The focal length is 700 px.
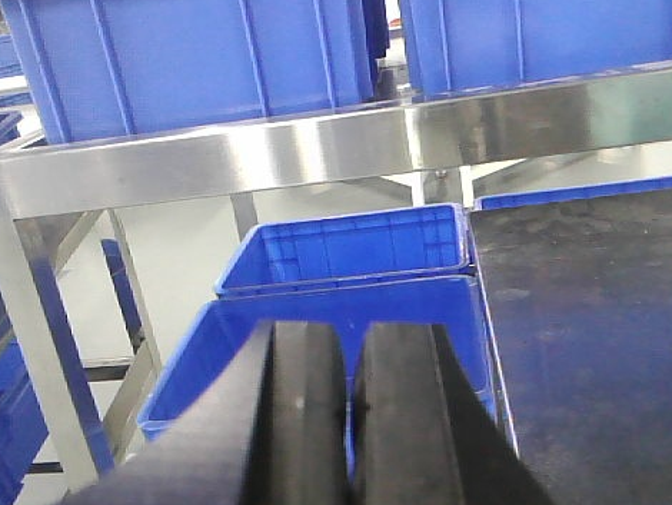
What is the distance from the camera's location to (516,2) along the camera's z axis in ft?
2.01

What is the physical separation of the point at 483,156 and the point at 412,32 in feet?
0.45

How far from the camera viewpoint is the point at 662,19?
61.4 cm

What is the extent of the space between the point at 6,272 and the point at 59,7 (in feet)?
0.85

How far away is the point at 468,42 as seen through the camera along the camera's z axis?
634mm

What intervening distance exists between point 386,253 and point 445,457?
4.304ft

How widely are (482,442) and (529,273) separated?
16.96 inches

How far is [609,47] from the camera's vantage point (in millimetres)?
627

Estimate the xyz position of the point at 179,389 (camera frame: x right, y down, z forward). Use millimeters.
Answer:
(-204, 179, 934)

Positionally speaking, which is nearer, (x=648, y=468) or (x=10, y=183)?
(x=648, y=468)

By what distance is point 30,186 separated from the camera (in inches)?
25.97

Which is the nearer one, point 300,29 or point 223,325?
point 300,29

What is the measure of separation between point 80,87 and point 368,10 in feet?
0.95

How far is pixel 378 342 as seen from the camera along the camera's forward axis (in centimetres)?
10.8

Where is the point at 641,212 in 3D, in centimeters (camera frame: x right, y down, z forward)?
(24.5, -3.3, 57.3)

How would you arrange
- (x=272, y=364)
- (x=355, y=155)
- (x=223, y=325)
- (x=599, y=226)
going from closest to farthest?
1. (x=272, y=364)
2. (x=599, y=226)
3. (x=355, y=155)
4. (x=223, y=325)

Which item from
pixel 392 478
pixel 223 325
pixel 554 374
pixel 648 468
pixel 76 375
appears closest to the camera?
pixel 392 478

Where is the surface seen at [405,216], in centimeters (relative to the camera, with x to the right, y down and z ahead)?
(13.5, -7.0, 137.8)

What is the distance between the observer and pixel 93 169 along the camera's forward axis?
0.65m

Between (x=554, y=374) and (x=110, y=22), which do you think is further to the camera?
(x=110, y=22)

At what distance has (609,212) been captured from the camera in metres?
0.58

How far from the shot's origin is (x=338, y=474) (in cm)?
8.8

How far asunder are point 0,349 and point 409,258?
0.74 m
